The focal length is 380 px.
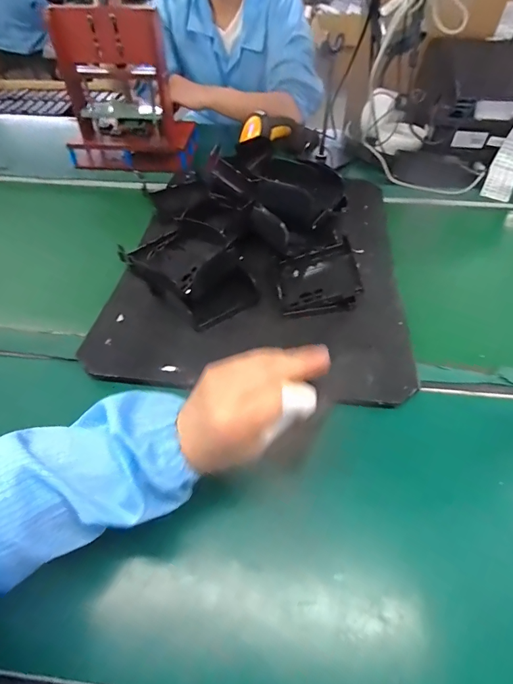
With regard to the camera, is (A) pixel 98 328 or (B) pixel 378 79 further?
(B) pixel 378 79

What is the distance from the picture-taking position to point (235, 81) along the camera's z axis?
3.318ft

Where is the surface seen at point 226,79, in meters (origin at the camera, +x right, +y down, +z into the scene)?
(-0.080, -0.707, 1.011)

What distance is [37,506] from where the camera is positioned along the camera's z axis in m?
0.266

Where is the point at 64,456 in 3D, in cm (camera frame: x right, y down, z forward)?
(-15.2, 9.0, 29.7)

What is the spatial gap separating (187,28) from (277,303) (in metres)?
0.863

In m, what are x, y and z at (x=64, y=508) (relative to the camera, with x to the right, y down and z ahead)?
(-0.143, 0.124, 0.279)

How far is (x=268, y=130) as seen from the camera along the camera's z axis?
0.817m

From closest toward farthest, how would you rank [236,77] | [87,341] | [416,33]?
[87,341], [416,33], [236,77]

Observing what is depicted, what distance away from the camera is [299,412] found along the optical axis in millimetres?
288

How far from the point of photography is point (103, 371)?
0.461m

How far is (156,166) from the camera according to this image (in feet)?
2.975

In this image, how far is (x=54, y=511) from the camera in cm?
27.4

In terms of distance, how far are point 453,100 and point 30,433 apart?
86.9 centimetres

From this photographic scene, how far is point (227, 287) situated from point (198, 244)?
8.4 centimetres

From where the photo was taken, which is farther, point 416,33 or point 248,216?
point 416,33

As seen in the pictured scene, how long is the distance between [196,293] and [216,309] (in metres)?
0.038

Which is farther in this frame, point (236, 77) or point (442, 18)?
point (236, 77)

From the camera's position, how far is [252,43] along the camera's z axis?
3.093 feet

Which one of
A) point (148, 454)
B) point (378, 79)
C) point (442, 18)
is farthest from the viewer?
point (378, 79)

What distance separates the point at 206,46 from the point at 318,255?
31.09 inches

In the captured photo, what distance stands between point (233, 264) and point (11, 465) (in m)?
0.367

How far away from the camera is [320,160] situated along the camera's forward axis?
0.836 m
